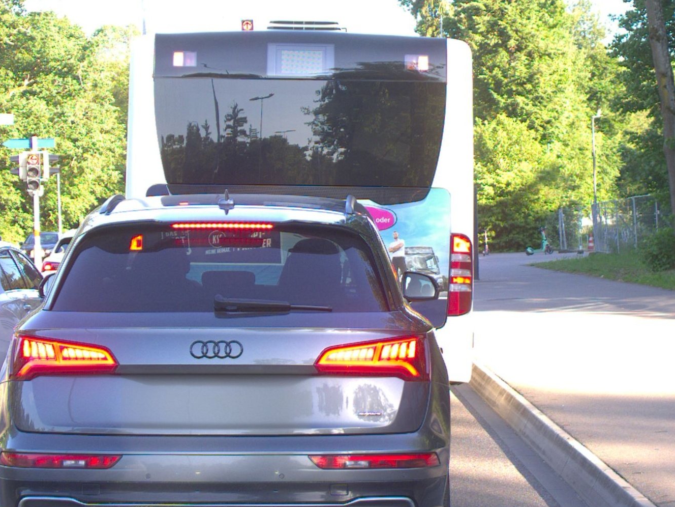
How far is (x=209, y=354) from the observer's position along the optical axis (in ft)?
21.6

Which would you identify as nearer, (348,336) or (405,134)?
(348,336)

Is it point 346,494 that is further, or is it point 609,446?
point 609,446

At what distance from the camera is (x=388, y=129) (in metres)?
12.3

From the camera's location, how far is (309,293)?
668 centimetres

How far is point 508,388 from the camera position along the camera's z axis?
14994mm

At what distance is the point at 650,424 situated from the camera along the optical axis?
11.7 metres

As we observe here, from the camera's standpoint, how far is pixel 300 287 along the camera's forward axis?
6.74m

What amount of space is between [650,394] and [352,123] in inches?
131

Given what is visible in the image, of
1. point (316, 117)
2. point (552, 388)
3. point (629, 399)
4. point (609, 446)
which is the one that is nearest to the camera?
point (609, 446)

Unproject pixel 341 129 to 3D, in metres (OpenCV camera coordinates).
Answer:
(0.03, -0.87, 12.35)

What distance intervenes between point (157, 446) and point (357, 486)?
2.51ft

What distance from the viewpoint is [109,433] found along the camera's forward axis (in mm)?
6516

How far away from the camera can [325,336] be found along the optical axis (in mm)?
6705

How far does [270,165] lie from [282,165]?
8 centimetres

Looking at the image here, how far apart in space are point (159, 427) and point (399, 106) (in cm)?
605

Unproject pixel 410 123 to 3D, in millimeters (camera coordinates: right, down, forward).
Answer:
(518, -911, 12357)

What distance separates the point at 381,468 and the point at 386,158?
5.99 meters

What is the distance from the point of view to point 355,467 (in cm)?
654

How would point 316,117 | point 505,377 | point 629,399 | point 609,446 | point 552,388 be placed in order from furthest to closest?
1. point 505,377
2. point 552,388
3. point 629,399
4. point 316,117
5. point 609,446

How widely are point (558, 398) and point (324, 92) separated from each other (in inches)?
121

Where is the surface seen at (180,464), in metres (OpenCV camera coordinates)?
(-0.59, 0.78, 6.48)
